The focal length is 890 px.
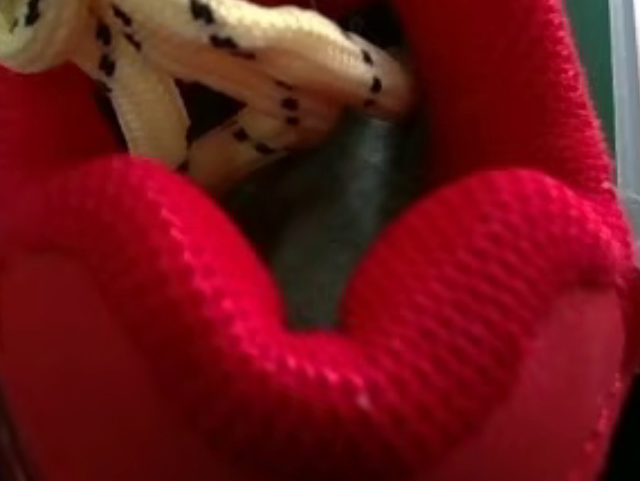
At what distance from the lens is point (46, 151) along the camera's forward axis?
0.059m

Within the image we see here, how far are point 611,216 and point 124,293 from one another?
0.106ft

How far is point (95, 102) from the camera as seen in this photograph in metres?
0.061

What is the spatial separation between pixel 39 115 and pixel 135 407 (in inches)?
0.81

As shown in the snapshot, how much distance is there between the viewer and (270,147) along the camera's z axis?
0.227 ft

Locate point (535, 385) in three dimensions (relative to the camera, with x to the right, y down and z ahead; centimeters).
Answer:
(1.3, 0.9, 5.8)

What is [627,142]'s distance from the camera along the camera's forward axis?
0.408 feet

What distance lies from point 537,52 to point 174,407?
0.111 feet

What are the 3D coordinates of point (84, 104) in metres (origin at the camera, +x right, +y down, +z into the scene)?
(-0.016, -0.009, 0.060)

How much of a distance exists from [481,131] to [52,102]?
0.098 ft

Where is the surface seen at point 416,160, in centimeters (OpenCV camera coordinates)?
(0.7, -0.6, 7.0)

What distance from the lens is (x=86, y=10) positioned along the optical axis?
5.7 cm

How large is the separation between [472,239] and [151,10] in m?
0.025

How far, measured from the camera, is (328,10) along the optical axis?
6.8 centimetres

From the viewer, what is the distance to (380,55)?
0.218 ft

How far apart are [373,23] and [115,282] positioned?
3.0 centimetres

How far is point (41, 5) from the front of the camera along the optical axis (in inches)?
2.16

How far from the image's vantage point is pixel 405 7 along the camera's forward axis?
0.210 ft
